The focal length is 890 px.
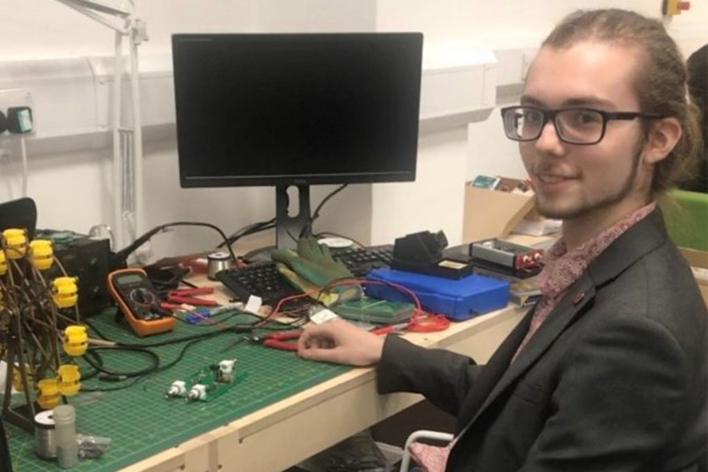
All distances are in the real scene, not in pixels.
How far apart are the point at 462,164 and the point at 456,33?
0.38m

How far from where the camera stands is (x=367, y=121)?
208 centimetres

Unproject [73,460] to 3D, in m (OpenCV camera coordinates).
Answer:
(-0.37, 0.30, 1.18)

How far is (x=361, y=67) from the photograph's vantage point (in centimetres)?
204

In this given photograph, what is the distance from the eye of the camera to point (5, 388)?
134 cm

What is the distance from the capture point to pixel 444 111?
2.44 metres

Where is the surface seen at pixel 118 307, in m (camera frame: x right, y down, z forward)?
(-0.45, 0.14, 1.70)

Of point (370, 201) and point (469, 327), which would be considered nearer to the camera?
point (469, 327)

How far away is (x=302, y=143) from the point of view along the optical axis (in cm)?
205

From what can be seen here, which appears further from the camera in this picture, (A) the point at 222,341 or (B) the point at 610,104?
(A) the point at 222,341

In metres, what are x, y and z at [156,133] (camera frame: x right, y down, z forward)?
(-0.47, -0.25, 2.12)

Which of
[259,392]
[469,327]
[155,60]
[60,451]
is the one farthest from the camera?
[155,60]

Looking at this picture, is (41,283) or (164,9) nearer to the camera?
(41,283)

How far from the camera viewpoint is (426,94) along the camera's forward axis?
7.79 ft

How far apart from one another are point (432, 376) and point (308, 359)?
222 mm

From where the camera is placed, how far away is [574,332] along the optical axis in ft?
4.04

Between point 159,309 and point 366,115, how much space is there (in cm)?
70

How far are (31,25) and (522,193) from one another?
1.41m

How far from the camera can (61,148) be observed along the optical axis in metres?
1.94

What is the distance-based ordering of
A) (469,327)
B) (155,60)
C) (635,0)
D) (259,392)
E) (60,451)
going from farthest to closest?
(635,0)
(155,60)
(469,327)
(259,392)
(60,451)

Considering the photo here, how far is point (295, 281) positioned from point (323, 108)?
43 cm

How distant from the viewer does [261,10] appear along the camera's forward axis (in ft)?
7.84

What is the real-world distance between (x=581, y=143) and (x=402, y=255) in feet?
2.39
